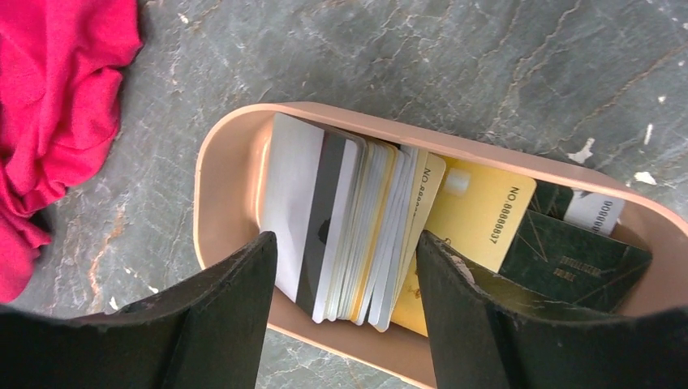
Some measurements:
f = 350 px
State the lateral offset of the card holder near (651, 228) with respect to the gripper tips. 4.5 in to the right
I'd like the distance from the camera to the card holder near (651, 228). 5.2 in
